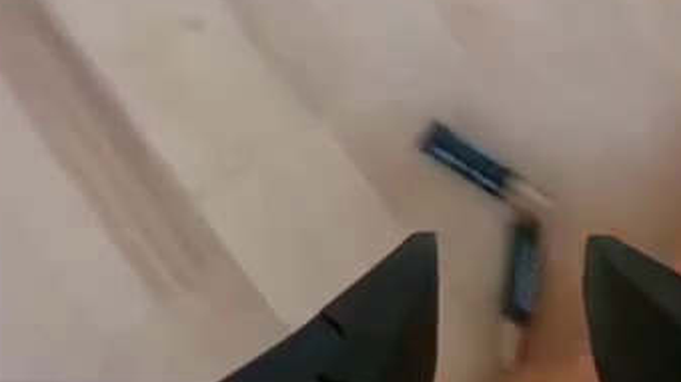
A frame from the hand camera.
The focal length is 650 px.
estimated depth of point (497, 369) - 20.1 cm
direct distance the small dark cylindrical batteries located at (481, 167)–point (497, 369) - 6.4 cm
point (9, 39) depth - 21.2 cm
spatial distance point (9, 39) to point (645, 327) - 20.2 cm
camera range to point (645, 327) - 7.6 cm
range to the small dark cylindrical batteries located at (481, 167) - 19.2 cm
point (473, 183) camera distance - 19.5 cm
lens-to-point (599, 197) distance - 19.1 cm
